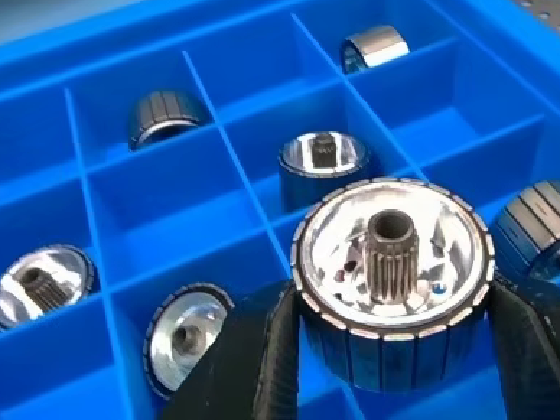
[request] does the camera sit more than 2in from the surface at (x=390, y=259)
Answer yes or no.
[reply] Yes.
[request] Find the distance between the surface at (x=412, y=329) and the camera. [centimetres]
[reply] Approx. 9.7cm.
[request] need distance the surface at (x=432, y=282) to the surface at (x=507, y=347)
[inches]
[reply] Approx. 0.7in.
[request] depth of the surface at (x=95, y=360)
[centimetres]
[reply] Approx. 19.3cm.
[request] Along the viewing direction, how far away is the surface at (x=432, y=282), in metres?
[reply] Approx. 0.105m.
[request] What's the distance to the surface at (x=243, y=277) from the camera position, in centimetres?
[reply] Approx. 19.2cm.
